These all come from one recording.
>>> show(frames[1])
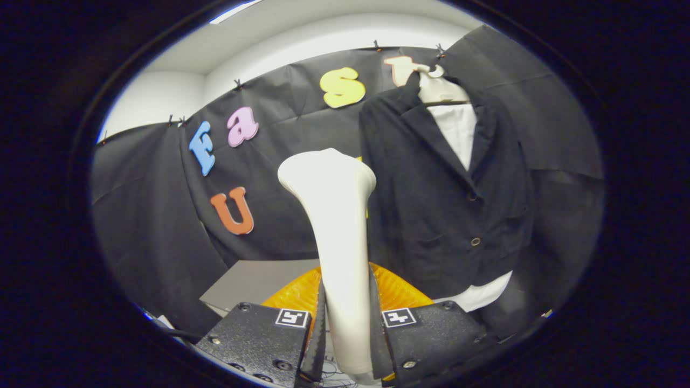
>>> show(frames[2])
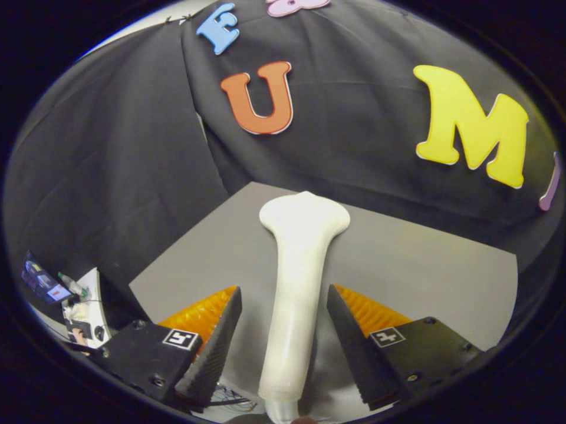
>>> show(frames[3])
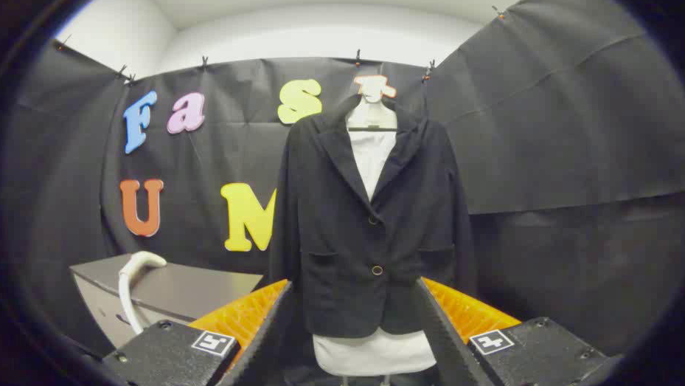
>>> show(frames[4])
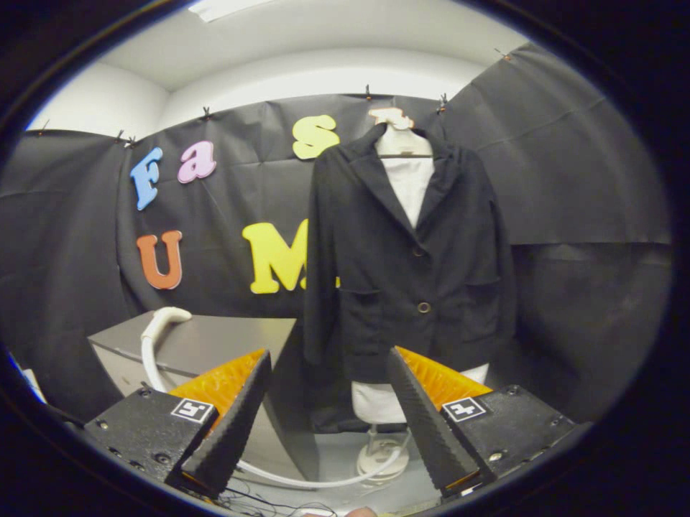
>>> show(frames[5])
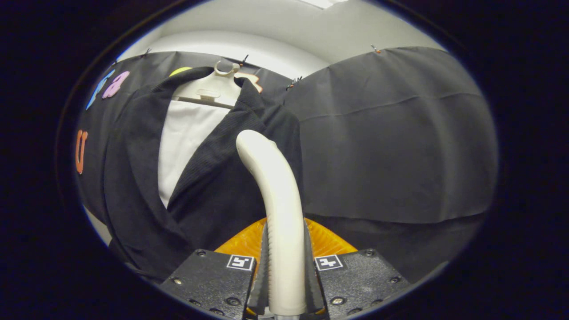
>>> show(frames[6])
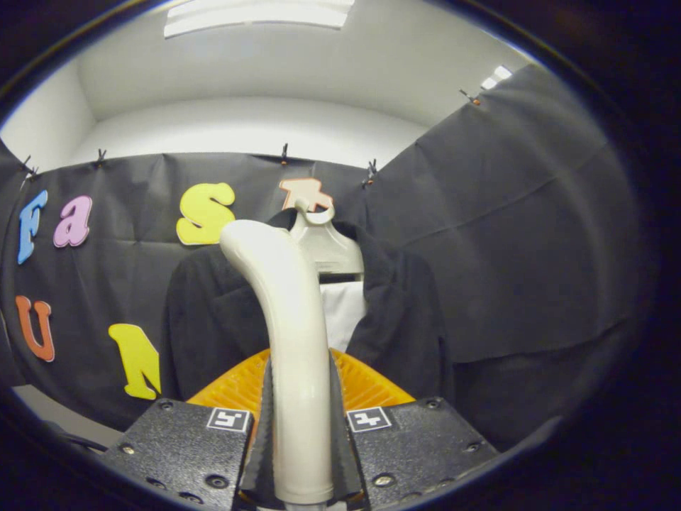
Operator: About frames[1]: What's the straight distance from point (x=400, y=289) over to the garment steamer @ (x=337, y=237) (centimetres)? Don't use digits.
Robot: six centimetres
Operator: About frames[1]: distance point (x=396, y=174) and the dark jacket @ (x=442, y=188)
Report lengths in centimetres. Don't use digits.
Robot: ten centimetres
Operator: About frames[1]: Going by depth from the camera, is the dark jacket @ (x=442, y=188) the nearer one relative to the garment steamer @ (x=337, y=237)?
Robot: no
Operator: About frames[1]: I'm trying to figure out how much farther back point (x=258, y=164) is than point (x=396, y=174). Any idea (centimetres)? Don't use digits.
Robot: thirty-three centimetres
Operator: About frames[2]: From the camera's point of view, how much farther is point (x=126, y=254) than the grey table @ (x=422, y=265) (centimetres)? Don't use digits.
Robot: thirty-four centimetres
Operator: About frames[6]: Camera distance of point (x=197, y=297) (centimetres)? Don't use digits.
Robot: twenty-two centimetres
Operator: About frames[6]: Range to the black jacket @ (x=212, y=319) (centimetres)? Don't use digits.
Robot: twenty-one centimetres
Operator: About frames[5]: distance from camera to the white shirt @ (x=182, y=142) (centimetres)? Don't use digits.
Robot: fifteen centimetres
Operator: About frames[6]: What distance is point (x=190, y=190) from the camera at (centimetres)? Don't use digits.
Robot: fifty-five centimetres
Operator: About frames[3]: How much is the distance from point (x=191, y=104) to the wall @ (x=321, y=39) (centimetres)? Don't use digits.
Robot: seventy-five centimetres
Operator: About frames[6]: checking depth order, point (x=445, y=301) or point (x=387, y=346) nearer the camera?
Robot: point (x=387, y=346)
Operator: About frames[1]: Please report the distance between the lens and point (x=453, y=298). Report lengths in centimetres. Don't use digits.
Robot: thirty-five centimetres
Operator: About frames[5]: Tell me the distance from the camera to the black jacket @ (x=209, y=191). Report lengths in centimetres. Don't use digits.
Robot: fifteen centimetres
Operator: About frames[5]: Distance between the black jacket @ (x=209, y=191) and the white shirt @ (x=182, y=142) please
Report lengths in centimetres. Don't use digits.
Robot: eight centimetres
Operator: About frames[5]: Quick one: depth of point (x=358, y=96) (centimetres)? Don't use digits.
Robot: thirty-seven centimetres
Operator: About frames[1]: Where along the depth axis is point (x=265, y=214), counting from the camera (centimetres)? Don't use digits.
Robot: seventy-four centimetres
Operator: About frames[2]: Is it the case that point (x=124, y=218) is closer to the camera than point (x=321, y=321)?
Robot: no
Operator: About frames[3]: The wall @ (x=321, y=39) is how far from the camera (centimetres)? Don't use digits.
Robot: ninety-nine centimetres
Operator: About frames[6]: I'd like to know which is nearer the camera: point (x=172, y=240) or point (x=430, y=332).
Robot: point (x=430, y=332)
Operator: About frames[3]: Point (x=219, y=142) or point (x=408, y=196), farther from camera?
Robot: point (x=219, y=142)
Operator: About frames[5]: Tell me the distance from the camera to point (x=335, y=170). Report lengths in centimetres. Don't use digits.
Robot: forty centimetres
